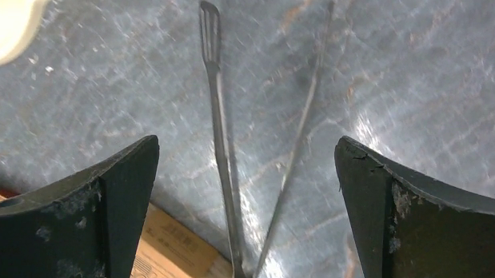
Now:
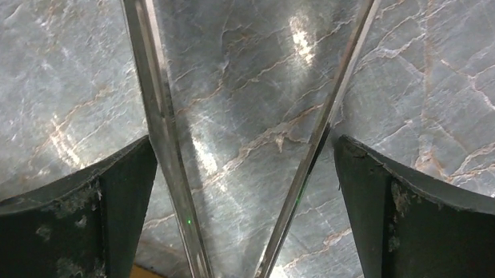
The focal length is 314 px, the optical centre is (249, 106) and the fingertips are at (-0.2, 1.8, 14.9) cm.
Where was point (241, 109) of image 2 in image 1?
[259, 148]
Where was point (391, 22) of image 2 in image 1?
[331, 108]
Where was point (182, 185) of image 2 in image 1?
[227, 188]
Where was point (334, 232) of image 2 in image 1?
[311, 226]
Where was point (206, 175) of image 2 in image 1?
[241, 183]
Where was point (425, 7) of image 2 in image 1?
[347, 100]
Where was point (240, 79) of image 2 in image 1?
[259, 133]
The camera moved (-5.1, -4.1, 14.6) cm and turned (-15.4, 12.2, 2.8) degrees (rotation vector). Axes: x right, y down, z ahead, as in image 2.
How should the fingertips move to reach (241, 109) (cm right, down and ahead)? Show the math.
Same point in image 1: (259, 148)
Lens distortion: small
Corrected for the turn = (259, 148) rotated by (15.4, -12.2, -2.8) degrees = (191, 64)
Shift in x = 191 − 241 = -50 px
Pixels from centre = 191 − 249 = -58 px
Depth = (focal length × move right − pixels from centre × move ahead) / shift = (314 × (-5.1) − (-58) × 14.6) / (-50) = (-1601.4 − (-846.8)) / (-50) = -754.6 / (-50) = 15.1 cm
Right of the camera = (x − centre x) × depth / focal length = (241 − 249) × 15.1 / 314 = -0.4 cm
Down from the camera = (y − centre y) × depth / focal length = (109 − 106) × 15.1 / 314 = 0.1 cm
From the fingertips = (right, down, depth) − fingertips = (-0.4, 0.1, 15.1) − (-0.2, 1.8, 14.9) = (-0.2, -1.7, 0.2) cm
Would the fingertips close on that exact spot? maybe
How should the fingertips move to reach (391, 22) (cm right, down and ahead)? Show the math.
Same point in image 1: (331, 108)
Lens distortion: small
Corrected for the turn = (331, 108) rotated by (15.4, -12.2, -2.8) degrees = (262, 20)
Shift in x = 262 − 391 = -129 px
Pixels from centre = 262 − 249 = 13 px
Depth = (focal length × move right − pixels from centre × move ahead) / shift = (314 × (-5.1) − 13 × 14.6) / (-129) = (-1601.4 − 189.8) / (-129) = -1791.2 / (-129) = 13.9 cm
Right of the camera = (x − centre x) × depth / focal length = (391 − 249) × 13.9 / 314 = 6.3 cm
Down from the camera = (y − centre y) × depth / focal length = (22 − 106) × 13.9 / 314 = -3.7 cm
From the fingertips = (right, down, depth) − fingertips = (6.3, -3.7, 13.9) − (-0.2, 1.8, 14.9) = (6.5, -5.5, -1.0) cm
Would the fingertips close on that exact spot? no
